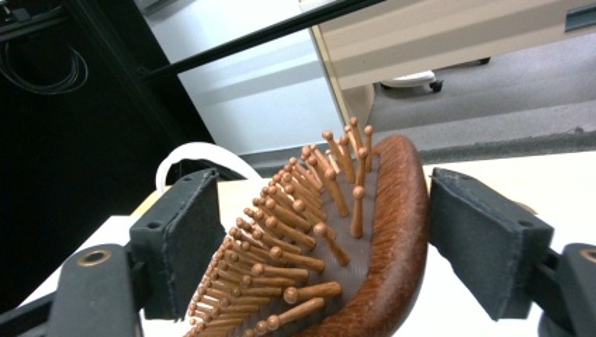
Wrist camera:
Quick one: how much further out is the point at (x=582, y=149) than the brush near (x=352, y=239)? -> about 936 mm
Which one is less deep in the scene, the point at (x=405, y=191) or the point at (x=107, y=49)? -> the point at (x=405, y=191)
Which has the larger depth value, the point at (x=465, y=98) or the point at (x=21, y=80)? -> the point at (x=465, y=98)
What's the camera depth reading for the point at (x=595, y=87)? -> about 1211 mm
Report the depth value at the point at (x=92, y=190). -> about 1263 mm
